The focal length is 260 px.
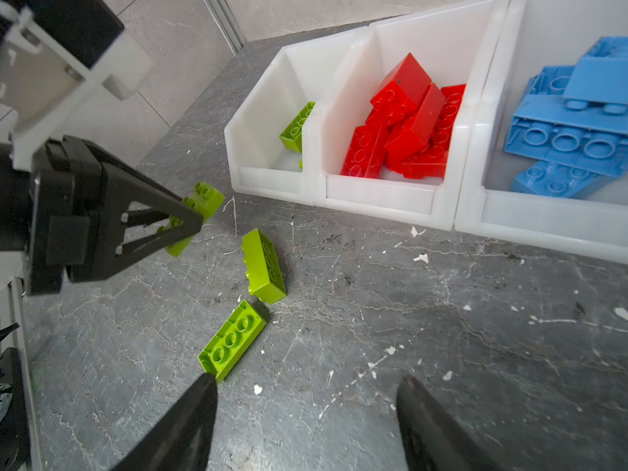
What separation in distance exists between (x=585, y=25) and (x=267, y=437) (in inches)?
14.61

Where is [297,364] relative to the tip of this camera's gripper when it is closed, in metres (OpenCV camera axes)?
(-0.010, 0.048, 0.120)

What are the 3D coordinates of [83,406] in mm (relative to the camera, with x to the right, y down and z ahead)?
(-253, 175, 284)

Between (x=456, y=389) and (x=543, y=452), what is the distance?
0.044 meters

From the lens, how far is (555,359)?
15.8 cm

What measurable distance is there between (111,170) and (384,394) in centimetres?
21.7

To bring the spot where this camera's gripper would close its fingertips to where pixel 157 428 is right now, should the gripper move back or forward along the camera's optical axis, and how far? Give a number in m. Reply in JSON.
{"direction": "back", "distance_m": 0.027}

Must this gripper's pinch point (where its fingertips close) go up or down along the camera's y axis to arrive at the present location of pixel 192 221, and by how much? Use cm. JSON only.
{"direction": "up", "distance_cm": 6.0}

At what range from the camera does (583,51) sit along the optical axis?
212 millimetres

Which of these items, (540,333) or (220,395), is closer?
(540,333)

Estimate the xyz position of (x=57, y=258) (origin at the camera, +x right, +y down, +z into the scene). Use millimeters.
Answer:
(-135, 11, 135)

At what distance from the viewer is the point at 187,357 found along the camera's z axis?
26.1 cm

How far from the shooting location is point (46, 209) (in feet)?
0.414

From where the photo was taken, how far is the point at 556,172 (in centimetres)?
18.6

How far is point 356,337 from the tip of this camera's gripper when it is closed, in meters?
0.121

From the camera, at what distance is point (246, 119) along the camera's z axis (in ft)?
1.004

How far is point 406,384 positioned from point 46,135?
0.201 meters

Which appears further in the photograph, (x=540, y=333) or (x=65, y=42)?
(x=540, y=333)

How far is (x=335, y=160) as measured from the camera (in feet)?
0.817

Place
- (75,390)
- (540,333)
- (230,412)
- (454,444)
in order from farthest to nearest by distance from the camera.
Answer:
(75,390), (230,412), (540,333), (454,444)

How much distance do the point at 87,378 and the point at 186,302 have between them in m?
0.147

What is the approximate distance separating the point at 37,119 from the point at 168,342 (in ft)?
0.725

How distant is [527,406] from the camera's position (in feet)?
0.501

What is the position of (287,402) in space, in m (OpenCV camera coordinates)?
(-0.021, 0.120, 0.203)

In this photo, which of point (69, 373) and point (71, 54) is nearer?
point (71, 54)

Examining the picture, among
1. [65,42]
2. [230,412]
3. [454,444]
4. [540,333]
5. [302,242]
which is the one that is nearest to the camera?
[454,444]

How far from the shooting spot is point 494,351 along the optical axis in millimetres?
170
